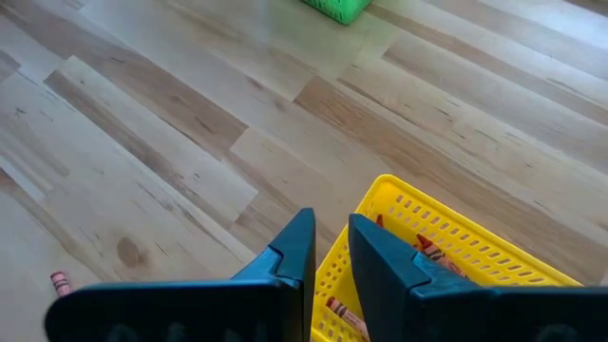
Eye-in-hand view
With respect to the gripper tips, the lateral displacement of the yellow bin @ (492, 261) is 4.4 inches to the right.
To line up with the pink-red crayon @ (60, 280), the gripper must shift left.
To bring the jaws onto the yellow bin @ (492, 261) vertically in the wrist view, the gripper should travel 2.9 inches down.
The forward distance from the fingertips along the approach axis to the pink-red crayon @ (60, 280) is 4.5 inches.
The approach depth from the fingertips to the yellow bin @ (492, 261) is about 3.0 inches.
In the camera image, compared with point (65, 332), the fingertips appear higher.
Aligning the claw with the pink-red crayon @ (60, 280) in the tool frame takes 8.8 inches to the left and 4.8 inches down.
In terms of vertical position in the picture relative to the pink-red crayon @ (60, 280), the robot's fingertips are further up.
